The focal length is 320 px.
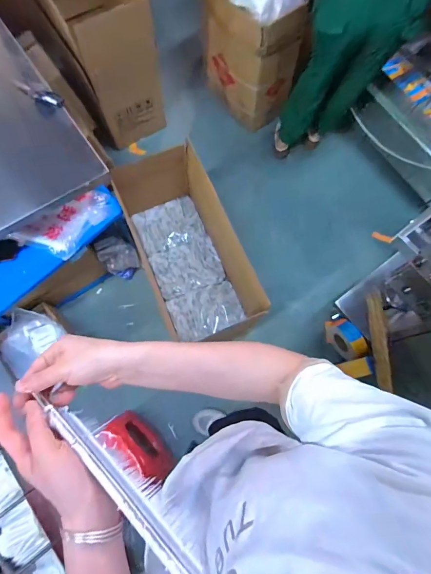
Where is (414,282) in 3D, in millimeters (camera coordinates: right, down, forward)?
(592, -14, 952)

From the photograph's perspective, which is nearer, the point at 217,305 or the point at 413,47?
the point at 217,305

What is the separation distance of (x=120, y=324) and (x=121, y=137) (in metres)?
0.933

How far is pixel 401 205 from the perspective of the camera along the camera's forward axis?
1.571 metres

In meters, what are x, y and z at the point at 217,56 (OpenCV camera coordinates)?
(0.008, -1.118, 1.555)

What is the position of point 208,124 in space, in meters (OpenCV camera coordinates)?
(-0.035, -0.856, 1.691)

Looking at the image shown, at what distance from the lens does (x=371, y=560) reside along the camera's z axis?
18.3 centimetres

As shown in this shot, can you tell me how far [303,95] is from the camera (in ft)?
4.664

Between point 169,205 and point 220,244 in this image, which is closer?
point 220,244

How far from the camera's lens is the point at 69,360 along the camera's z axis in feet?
1.112

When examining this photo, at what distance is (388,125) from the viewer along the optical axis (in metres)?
1.425

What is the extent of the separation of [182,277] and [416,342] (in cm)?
90.0

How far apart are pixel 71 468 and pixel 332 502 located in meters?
0.242

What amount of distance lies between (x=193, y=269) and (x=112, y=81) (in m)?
0.918

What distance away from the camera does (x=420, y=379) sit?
1127 mm

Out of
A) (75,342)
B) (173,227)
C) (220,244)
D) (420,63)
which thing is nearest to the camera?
(75,342)

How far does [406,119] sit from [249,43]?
0.737 metres

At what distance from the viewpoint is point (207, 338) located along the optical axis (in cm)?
127.5

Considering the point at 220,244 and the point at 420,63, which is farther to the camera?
the point at 420,63

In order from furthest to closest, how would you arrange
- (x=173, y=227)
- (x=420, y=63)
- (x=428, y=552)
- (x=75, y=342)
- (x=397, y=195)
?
(x=420, y=63), (x=397, y=195), (x=173, y=227), (x=75, y=342), (x=428, y=552)

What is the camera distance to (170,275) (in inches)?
53.51

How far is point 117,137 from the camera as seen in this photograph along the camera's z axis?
1.596 m

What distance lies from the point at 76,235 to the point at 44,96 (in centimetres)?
43.8
